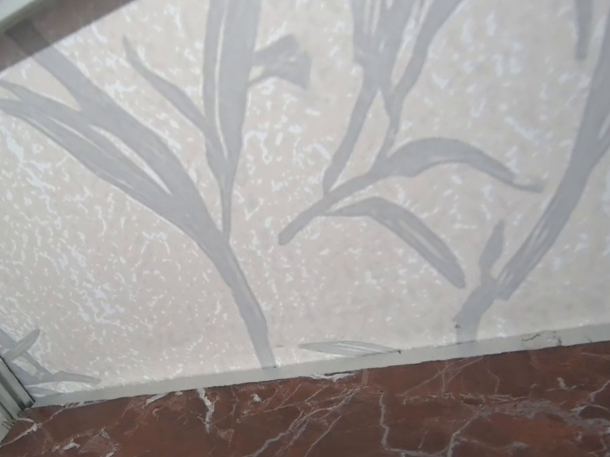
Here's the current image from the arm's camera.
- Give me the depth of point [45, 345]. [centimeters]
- 50.7 centimeters
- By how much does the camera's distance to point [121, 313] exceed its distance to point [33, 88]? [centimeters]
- 10.3 centimeters
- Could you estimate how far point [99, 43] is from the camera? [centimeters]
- 35.3 centimeters
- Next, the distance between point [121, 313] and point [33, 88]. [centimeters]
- 24.3 centimeters
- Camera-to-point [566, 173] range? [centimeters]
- 37.6 centimeters
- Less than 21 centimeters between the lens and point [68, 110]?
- no
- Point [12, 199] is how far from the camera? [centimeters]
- 42.0 centimeters
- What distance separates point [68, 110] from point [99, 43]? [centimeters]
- 6.8 centimeters
